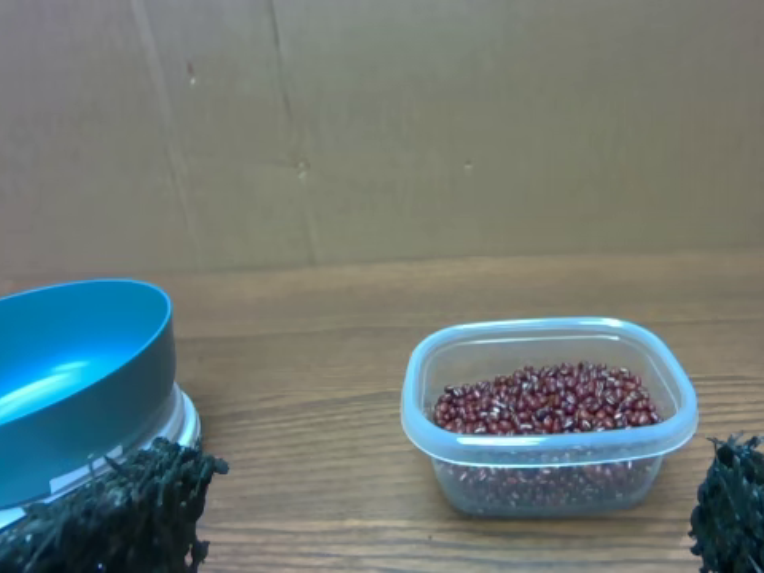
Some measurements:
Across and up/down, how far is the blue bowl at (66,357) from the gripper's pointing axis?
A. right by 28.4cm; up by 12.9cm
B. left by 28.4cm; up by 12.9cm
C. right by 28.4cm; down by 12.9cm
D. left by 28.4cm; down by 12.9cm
D

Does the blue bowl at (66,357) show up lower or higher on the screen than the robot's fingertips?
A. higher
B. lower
A

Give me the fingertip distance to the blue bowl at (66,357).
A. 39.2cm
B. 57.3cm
A

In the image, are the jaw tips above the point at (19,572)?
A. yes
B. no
A

